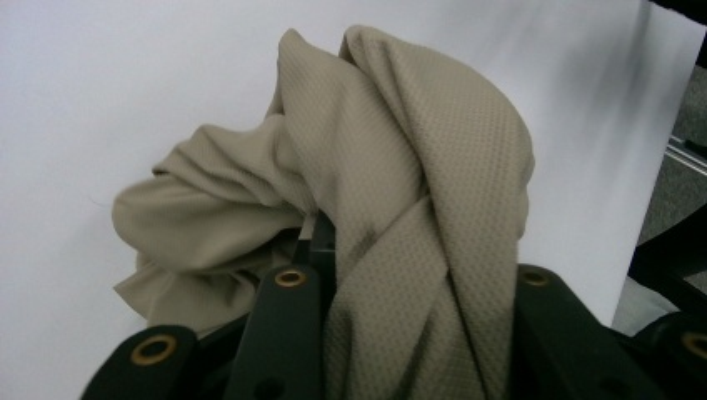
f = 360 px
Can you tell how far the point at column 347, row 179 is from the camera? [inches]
3.1
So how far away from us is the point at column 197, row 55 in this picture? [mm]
279
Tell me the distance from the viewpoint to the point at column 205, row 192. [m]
0.116
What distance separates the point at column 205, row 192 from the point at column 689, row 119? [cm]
155.4
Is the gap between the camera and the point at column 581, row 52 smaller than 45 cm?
yes
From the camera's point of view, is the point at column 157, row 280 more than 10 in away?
no
